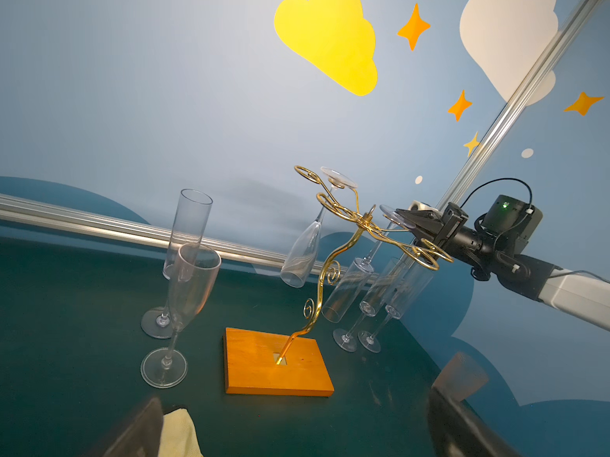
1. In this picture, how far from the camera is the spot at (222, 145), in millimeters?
That's 540 millimetres.
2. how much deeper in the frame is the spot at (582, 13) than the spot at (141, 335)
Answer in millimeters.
294 millimetres, approximately.
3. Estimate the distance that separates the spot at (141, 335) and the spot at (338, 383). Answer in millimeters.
It comes to 379 millimetres.
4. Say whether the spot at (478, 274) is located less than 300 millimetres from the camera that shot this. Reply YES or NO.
NO
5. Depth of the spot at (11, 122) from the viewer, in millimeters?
That's 392 millimetres.
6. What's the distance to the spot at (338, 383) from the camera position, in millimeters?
Estimated at 523 millimetres.
